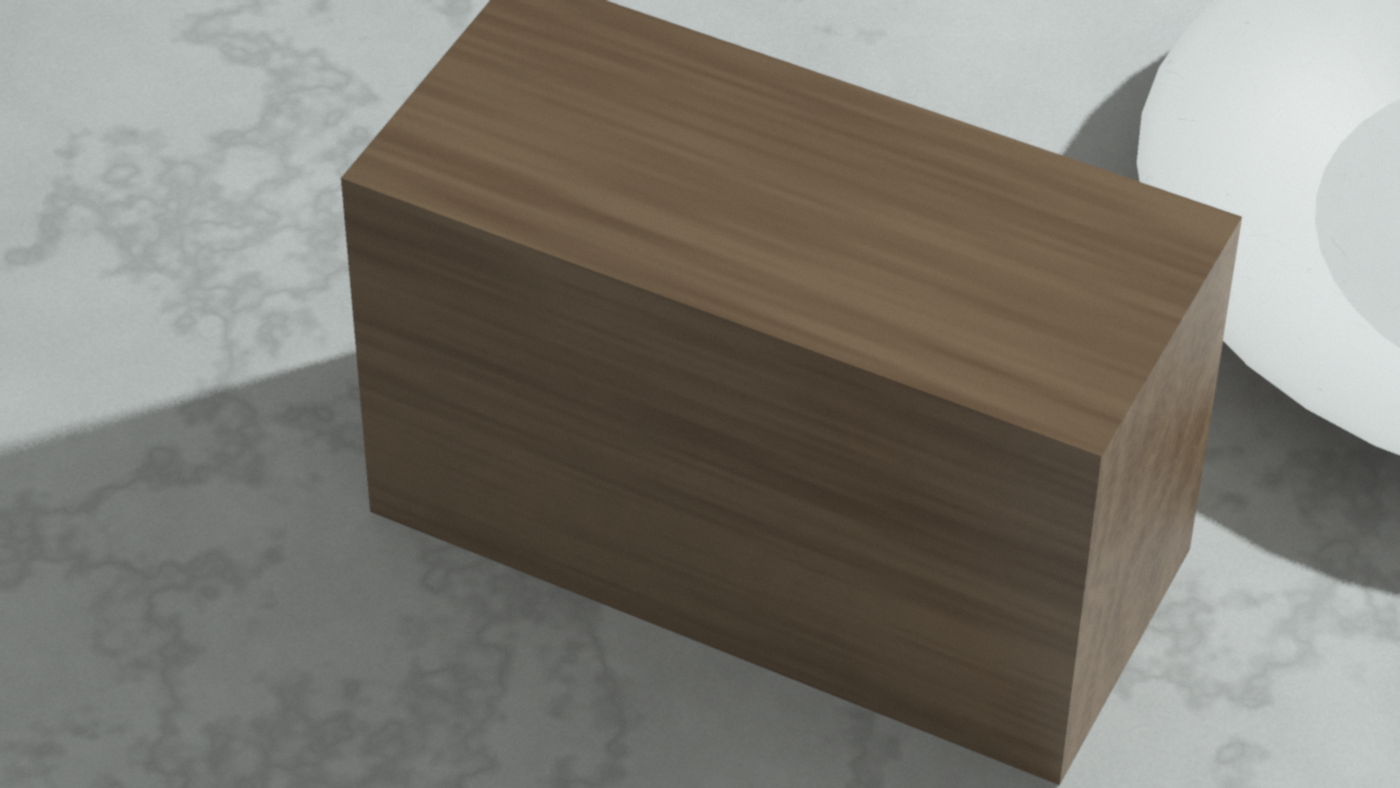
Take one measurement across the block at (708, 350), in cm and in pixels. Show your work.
Actual size ≈ 16.0 cm
Opposite edges: (345, 227), (1194, 515)
Size in pixels = sqrt((1194 - 345)^2 + (515 - 227)^2) = 897 px
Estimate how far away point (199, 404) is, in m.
0.698
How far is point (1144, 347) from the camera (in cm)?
59.3
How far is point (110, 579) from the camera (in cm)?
66.8
